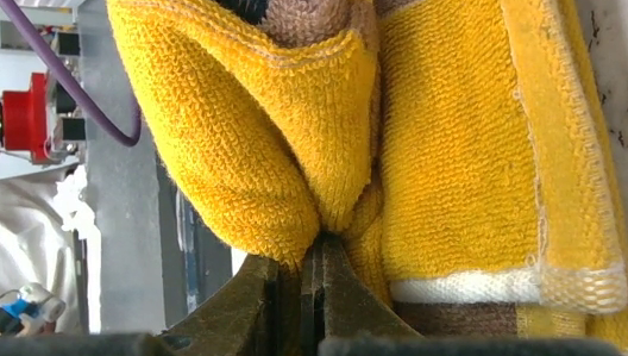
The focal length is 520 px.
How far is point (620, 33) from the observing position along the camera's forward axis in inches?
3.54

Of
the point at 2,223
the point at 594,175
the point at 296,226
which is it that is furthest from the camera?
the point at 2,223

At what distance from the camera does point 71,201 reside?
66.0 centimetres

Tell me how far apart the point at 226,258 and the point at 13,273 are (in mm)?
765

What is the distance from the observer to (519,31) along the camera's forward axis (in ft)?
0.279

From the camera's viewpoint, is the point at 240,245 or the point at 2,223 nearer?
the point at 240,245

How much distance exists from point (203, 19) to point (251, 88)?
0.051 ft

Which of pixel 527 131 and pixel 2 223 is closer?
pixel 527 131

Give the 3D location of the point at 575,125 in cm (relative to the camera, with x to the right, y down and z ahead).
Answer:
(4.0, -0.8, 7.7)

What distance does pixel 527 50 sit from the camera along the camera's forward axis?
0.084 m

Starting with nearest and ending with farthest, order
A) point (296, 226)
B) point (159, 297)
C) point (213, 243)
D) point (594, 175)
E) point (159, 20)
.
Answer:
1. point (594, 175)
2. point (159, 20)
3. point (296, 226)
4. point (213, 243)
5. point (159, 297)

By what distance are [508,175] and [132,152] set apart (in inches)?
15.36

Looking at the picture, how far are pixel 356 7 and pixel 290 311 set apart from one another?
0.196 feet

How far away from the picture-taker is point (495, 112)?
9.5cm

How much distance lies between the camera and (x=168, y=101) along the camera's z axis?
105 millimetres

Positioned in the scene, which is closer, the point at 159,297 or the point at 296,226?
the point at 296,226

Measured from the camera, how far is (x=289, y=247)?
0.387 ft

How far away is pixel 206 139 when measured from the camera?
0.354 feet

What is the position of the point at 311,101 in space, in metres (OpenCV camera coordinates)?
(-0.001, -0.015, 0.100)

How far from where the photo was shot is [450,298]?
0.350ft

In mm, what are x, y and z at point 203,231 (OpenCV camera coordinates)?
(-61, 30, 290)
